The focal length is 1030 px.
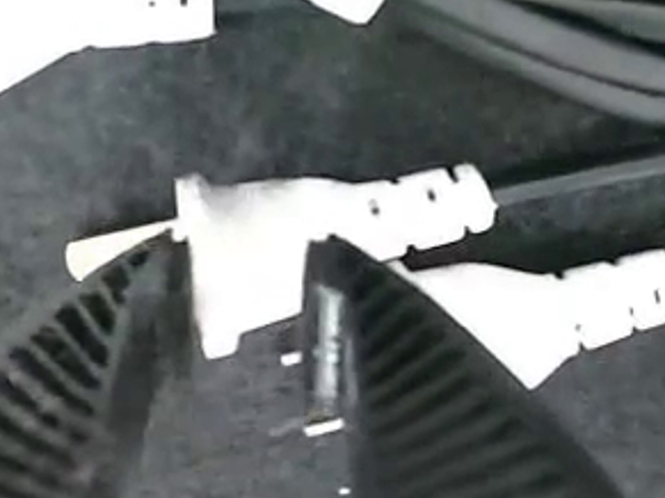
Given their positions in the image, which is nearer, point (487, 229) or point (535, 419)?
point (535, 419)

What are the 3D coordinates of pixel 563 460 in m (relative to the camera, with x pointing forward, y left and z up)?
(0.095, -0.020, -0.018)

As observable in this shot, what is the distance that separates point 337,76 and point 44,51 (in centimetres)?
3.0

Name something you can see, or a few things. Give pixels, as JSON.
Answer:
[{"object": "white plug", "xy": [257, 231]}]

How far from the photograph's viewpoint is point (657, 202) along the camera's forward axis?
0.122 meters

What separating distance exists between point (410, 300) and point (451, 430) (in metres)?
0.018

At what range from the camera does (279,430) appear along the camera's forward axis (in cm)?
14.0

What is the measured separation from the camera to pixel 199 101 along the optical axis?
0.358 feet

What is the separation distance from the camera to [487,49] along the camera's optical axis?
104mm

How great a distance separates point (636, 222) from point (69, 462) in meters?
0.069

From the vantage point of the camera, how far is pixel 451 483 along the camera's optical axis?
3.70 inches

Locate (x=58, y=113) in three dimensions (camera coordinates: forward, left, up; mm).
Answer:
(108, 29, 14)

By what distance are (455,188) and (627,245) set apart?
0.023 meters

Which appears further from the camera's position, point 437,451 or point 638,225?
point 638,225

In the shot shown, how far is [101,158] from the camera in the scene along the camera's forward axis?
0.366ft

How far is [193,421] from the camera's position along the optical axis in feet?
0.454

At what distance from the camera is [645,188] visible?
120 millimetres
